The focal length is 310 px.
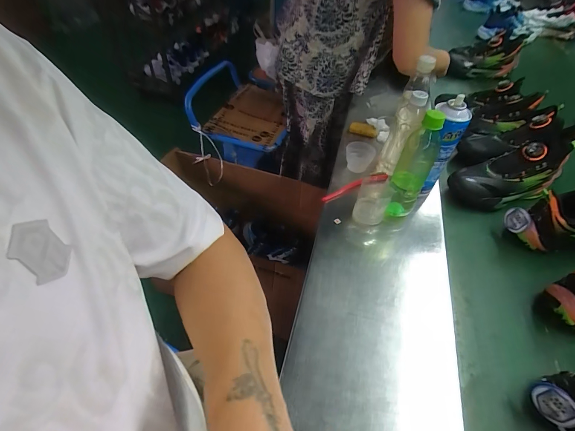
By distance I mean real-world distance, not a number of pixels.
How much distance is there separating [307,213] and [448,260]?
58.9 cm

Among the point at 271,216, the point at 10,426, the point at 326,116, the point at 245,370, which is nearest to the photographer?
the point at 10,426

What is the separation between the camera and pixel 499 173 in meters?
0.658

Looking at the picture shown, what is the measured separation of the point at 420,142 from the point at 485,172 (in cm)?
25.8

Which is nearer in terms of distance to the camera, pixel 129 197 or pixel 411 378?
pixel 129 197

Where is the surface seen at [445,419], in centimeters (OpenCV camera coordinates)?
(20.5, 26.4, 40.0)

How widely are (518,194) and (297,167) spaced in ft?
2.373

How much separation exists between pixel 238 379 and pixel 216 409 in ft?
0.078

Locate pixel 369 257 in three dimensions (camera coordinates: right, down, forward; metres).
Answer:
(0.149, 0.077, 0.561)

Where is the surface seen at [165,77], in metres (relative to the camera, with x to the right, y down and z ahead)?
(-0.861, -0.979, 2.186)

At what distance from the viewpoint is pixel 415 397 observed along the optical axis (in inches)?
15.98

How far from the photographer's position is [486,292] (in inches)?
21.83

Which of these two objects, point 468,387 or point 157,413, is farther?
point 468,387

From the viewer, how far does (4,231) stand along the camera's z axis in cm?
17.4

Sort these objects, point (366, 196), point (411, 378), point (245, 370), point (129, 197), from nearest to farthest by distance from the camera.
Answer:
point (245, 370)
point (129, 197)
point (411, 378)
point (366, 196)

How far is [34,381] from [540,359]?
0.626m

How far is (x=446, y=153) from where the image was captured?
1.898 ft

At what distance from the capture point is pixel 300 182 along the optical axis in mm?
1053

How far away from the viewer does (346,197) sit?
0.640 m

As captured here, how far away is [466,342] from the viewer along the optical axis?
485 millimetres

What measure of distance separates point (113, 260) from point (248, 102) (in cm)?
111.6

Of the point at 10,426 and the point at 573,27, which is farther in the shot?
the point at 573,27

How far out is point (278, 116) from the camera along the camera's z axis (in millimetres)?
1179
